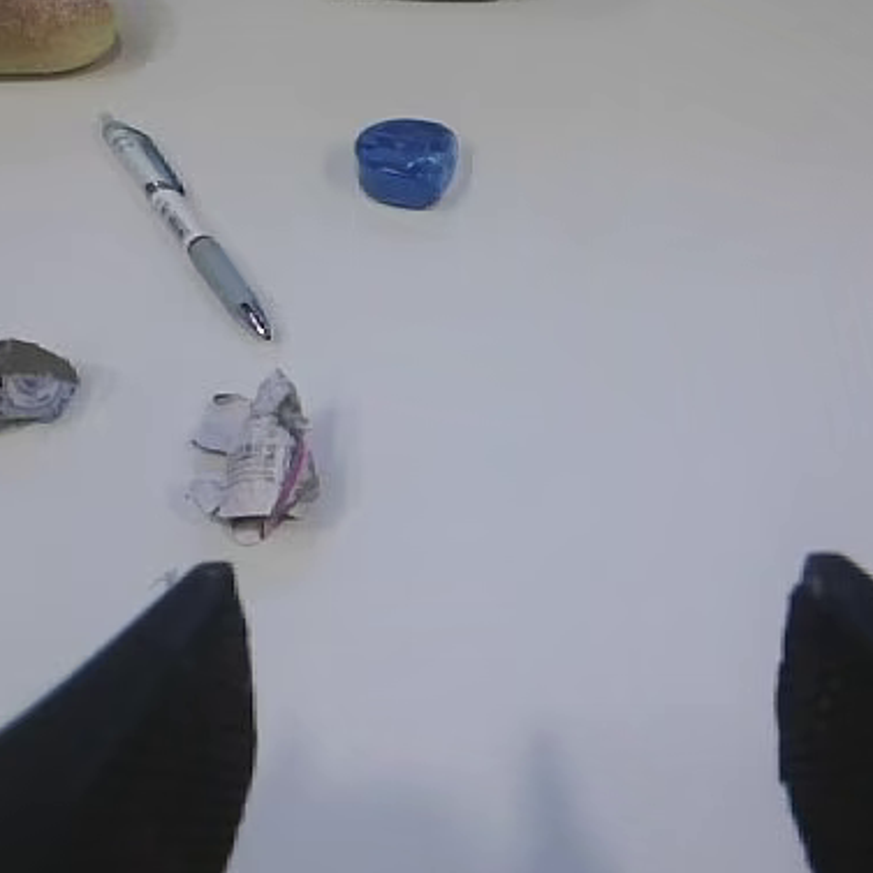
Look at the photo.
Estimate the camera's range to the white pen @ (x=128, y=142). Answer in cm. about 47.5 centimetres
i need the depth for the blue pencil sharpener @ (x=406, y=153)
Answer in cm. about 46.4 centimetres
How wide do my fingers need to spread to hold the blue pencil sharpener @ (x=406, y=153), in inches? about 1.5 inches
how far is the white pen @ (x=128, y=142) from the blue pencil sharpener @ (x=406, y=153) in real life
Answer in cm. about 11.7 centimetres
